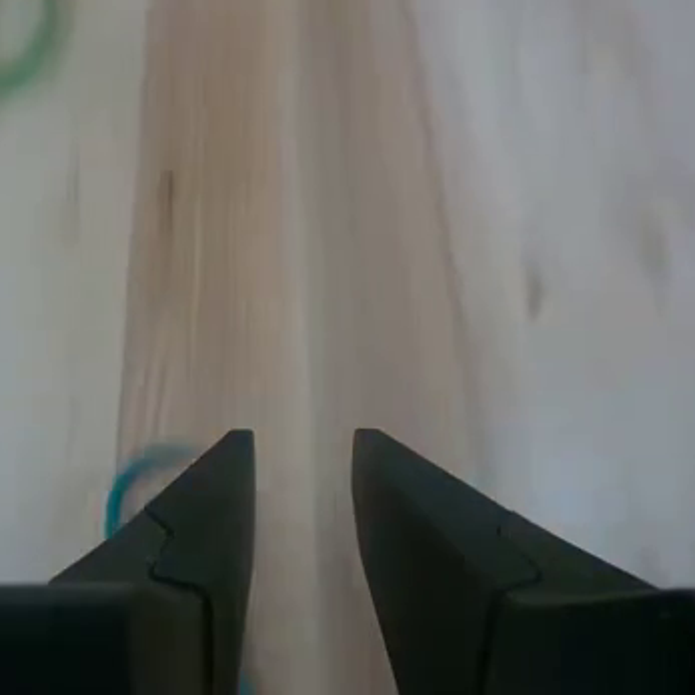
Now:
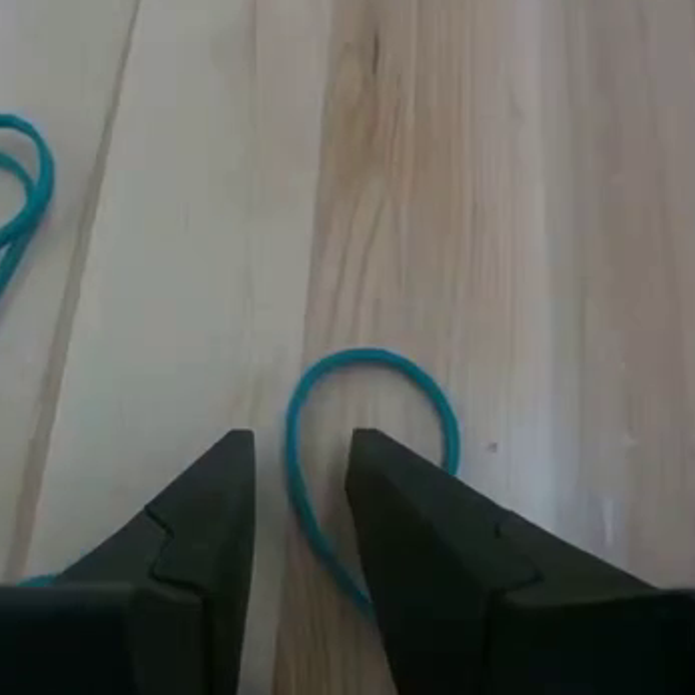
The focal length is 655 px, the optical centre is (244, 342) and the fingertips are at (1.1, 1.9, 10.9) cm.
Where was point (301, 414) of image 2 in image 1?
[124, 501]
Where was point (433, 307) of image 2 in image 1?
[217, 400]
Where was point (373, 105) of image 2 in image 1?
[169, 240]
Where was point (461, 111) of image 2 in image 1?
[238, 235]
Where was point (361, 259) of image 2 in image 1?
[161, 369]
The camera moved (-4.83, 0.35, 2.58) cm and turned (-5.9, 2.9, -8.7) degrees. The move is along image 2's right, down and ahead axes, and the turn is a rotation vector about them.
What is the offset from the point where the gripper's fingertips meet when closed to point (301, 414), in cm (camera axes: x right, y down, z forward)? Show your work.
Same point in image 1: (124, 501)
Lens distortion: small
With the camera's turn undone = (124, 501) rotated by (5.9, -2.9, 8.7) degrees = (74, 411)
Disparity in x = 74 − 301 = -227 px
Pixels from centre = 74 − 244 = -170 px
Depth = (focal length × move right − pixels from centre × move ahead) / disparity = (655 × (-4.83) − (-170) × 2.58) / (-227) = (-3163.65 − (-438.6)) / (-227) = -2725.05 / (-227) = 12.0 cm
Right of the camera = (x − centre x) × depth / focal length = (301 − 244) × 12.0 / 655 = 1.0 cm
Down from the camera = (y − centre y) × depth / focal length = (414 − 342) × 12.0 / 655 = 1.3 cm
From the fingertips = (right, down, depth) − fingertips = (1.0, 1.3, 12.0) − (1.1, 1.9, 10.9) = (-0.1, -0.6, 1.1) cm
Would closing now pinch that exact spot? maybe
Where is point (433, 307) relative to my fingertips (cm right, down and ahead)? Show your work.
Same point in image 1: (217, 400)
Lens distortion: small
With the camera's turn undone = (217, 400) rotated by (5.9, -2.9, 8.7) degrees = (181, 325)
Disparity in x = 181 − 433 = -252 px
Pixels from centre = 181 − 244 = -63 px
Depth = (focal length × move right − pixels from centre × move ahead) / disparity = (655 × (-4.83) − (-63) × 2.58) / (-252) = (-3163.65 − (-162.54)) / (-252) = -3001.11 / (-252) = 11.9 cm
Right of the camera = (x − centre x) × depth / focal length = (433 − 244) × 11.9 / 655 = 3.4 cm
Down from the camera = (y − centre y) × depth / focal length = (307 − 342) × 11.9 / 655 = -0.6 cm
From the fingertips = (right, down, depth) − fingertips = (3.4, -0.6, 11.9) − (1.1, 1.9, 10.9) = (2.3, -2.5, 1.0) cm
Would closing now pinch that exact spot? no
